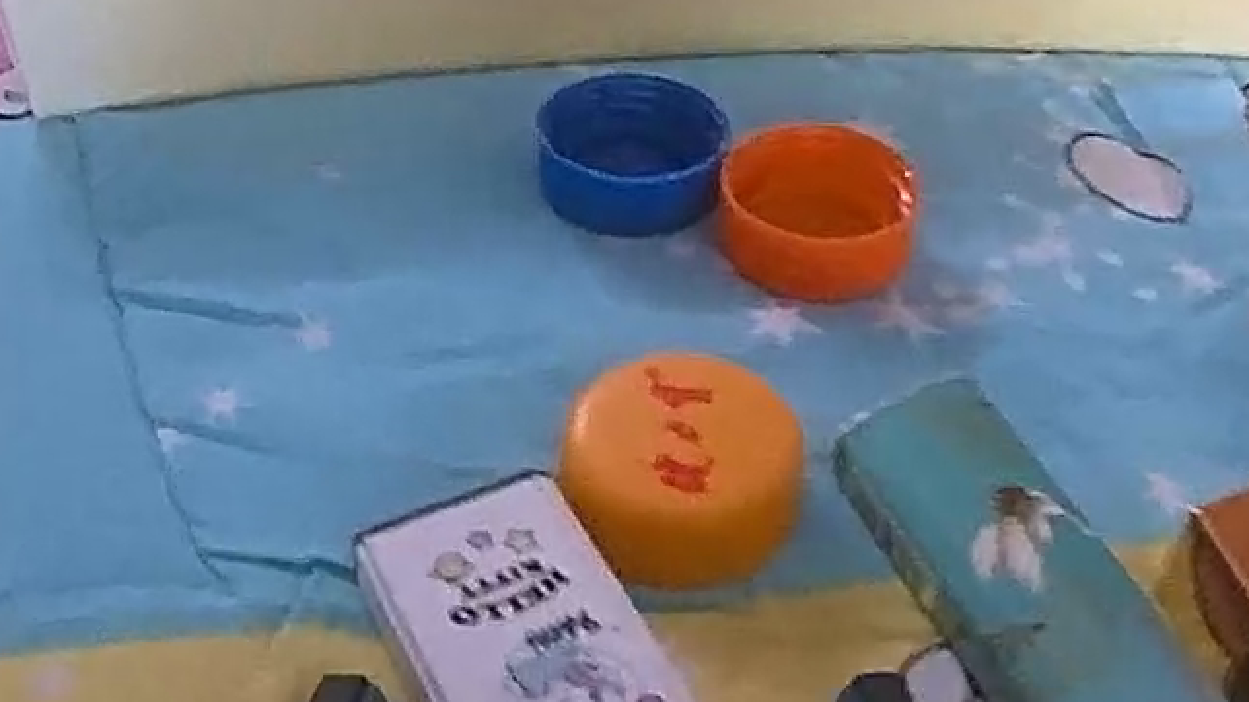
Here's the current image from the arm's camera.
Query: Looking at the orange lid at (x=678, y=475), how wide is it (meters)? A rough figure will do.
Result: about 0.03 m
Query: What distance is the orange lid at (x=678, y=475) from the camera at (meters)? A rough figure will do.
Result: about 0.14 m
